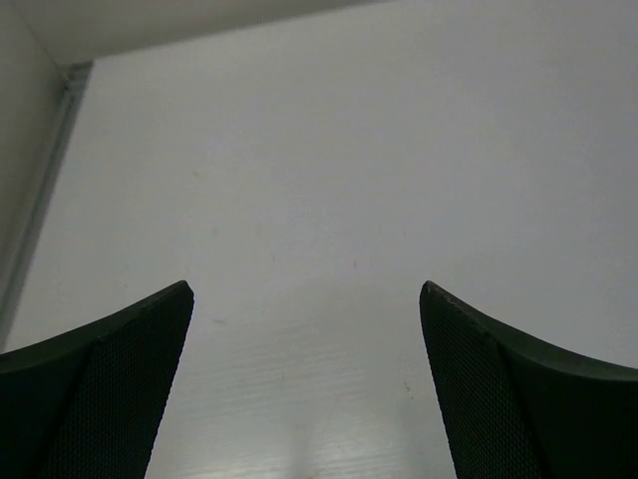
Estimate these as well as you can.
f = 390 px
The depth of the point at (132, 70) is 0.499 m.
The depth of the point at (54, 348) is 0.083 m.
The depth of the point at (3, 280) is 0.333 m.
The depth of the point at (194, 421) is 0.250 m.
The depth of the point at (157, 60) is 0.506 m.
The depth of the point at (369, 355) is 0.261 m.
